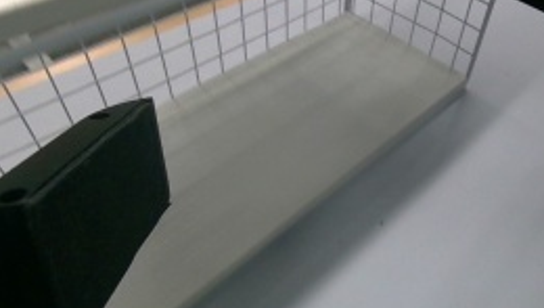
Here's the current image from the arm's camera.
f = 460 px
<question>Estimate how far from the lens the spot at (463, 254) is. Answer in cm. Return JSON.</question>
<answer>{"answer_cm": 29.4}</answer>
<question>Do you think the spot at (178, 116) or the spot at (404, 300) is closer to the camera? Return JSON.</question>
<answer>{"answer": "spot at (404, 300)"}</answer>
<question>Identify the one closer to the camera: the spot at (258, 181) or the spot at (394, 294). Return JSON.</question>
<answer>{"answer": "spot at (394, 294)"}</answer>
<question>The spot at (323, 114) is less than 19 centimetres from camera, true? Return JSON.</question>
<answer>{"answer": false}</answer>
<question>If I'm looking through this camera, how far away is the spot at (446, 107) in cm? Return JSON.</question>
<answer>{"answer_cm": 39.1}</answer>
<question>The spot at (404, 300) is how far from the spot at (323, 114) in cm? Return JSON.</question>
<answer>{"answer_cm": 15.8}</answer>
